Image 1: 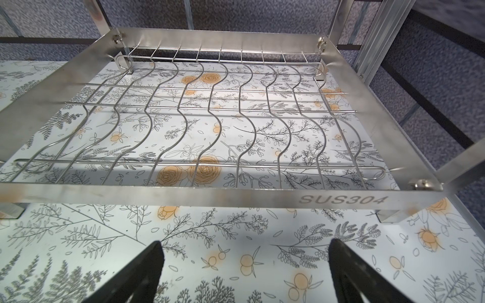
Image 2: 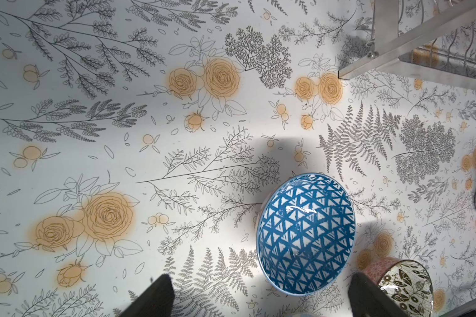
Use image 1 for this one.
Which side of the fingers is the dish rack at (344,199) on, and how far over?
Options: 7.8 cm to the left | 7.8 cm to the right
7.8 cm to the right
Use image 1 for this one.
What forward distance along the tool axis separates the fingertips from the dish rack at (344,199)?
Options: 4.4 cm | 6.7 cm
4.4 cm
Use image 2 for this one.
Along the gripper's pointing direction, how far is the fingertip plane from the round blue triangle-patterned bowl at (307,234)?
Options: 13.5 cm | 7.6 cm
13.5 cm
